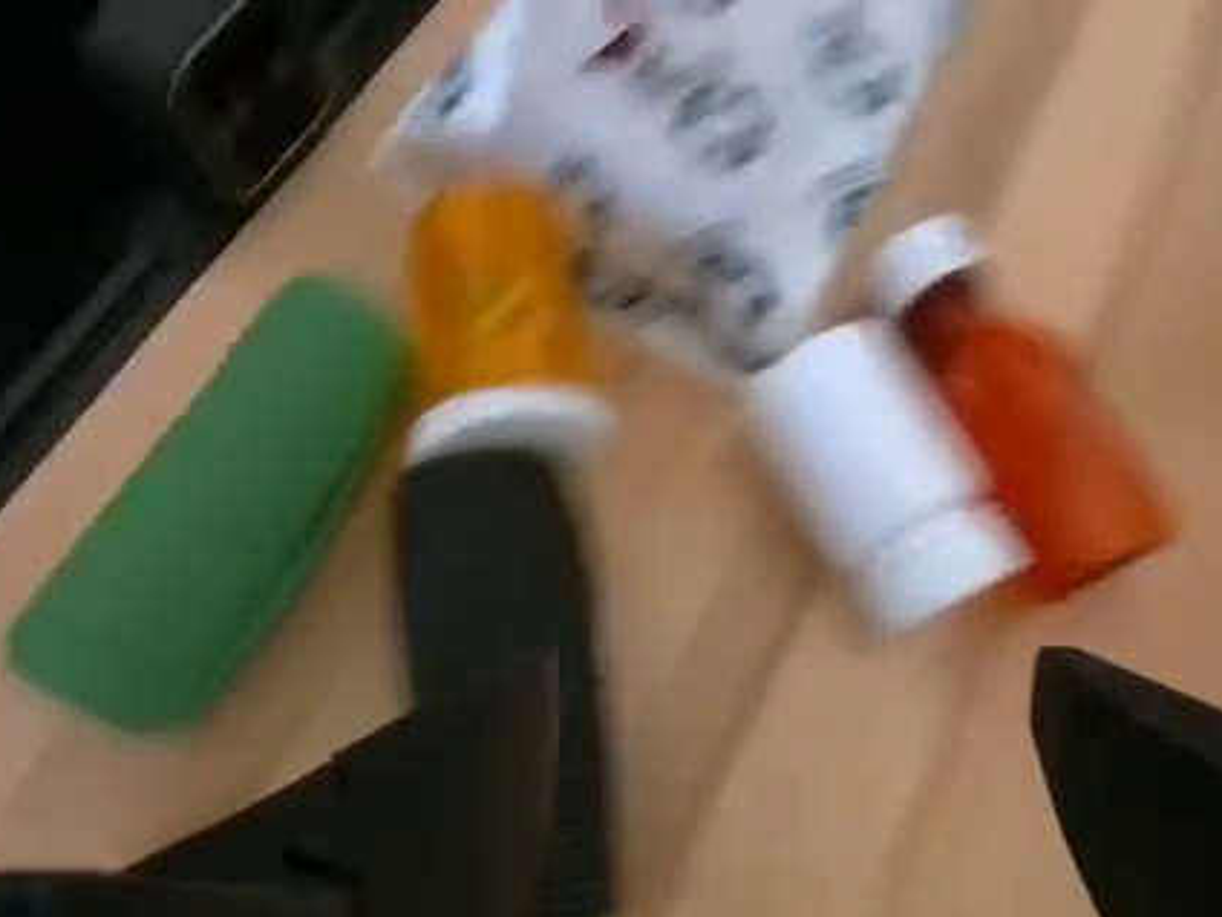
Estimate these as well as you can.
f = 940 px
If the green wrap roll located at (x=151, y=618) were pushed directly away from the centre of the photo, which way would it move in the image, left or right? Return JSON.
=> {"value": "left"}
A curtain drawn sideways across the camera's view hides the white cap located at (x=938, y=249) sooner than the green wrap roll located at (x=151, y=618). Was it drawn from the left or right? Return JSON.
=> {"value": "right"}
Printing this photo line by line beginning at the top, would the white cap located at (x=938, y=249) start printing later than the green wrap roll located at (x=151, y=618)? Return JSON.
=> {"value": "no"}
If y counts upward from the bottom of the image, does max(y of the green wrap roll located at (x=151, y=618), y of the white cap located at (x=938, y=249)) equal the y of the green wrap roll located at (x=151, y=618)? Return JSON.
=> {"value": "no"}
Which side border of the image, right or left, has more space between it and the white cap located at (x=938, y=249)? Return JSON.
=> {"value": "left"}
